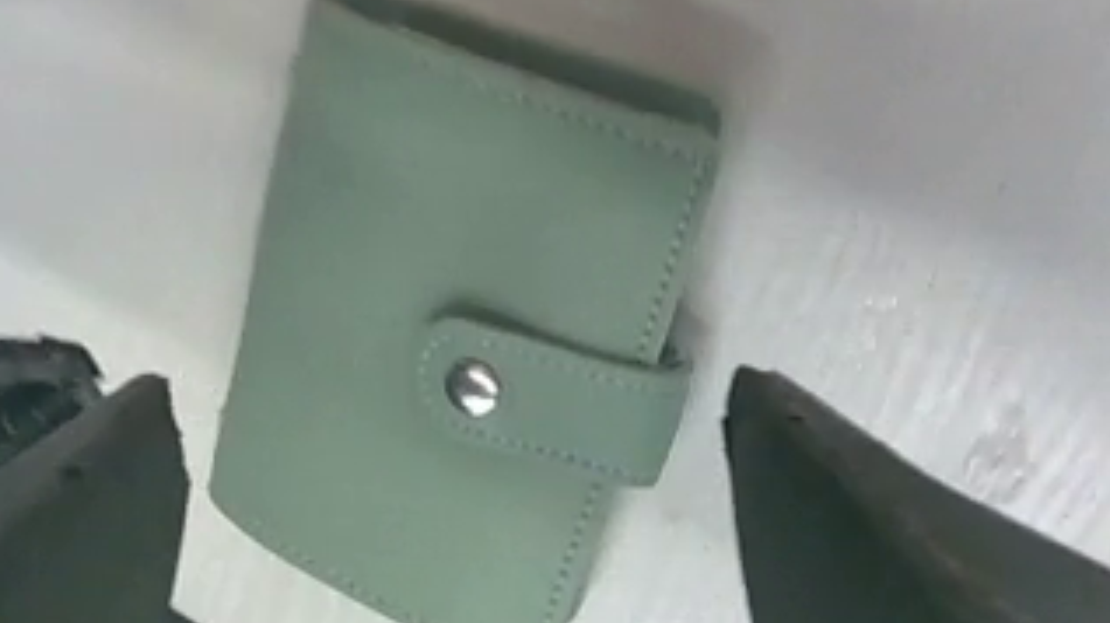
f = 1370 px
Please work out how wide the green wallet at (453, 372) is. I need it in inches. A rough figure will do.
Best guess: 3 inches.
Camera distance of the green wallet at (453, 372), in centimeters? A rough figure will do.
About 24 centimeters.
